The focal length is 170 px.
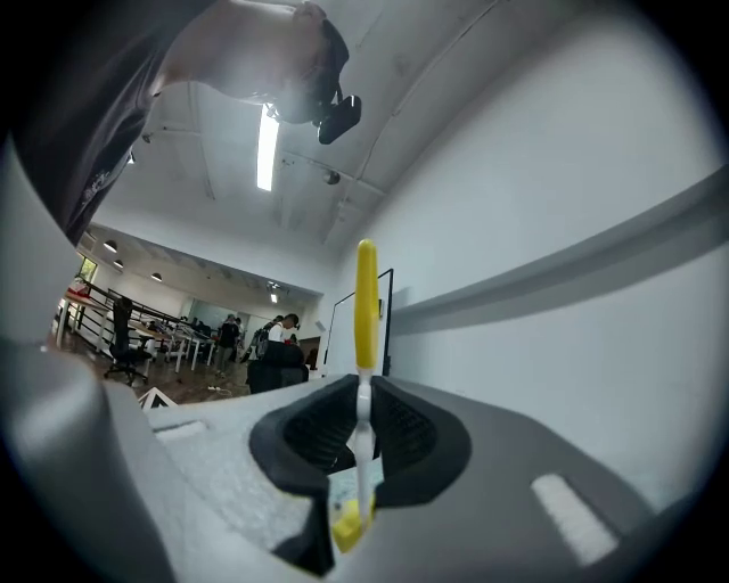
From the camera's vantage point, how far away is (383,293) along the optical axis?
4.035ft

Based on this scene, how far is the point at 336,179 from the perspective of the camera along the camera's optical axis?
70.90 inches

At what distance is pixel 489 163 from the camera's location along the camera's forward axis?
772 millimetres

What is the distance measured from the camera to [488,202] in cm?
76.6

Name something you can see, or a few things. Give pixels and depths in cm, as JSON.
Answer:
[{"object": "brush handle", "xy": [366, 300], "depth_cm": 11.0}]

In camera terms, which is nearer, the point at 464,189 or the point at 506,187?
the point at 506,187

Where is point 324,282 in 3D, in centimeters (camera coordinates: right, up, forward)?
(-77.4, 18.6, 325.6)

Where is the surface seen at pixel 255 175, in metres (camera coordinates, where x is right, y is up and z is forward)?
(-1.723, 1.855, 2.161)

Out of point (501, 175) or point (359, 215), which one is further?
point (359, 215)

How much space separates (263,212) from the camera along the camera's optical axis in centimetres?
293.3

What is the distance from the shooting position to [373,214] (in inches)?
96.27

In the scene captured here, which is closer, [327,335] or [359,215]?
[359,215]

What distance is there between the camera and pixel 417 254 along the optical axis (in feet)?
4.090

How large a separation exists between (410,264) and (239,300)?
19.528 ft

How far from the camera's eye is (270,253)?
2.903 meters

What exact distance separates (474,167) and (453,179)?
18.1cm

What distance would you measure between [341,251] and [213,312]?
5.376 m

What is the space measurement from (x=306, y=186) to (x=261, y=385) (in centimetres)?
262.1
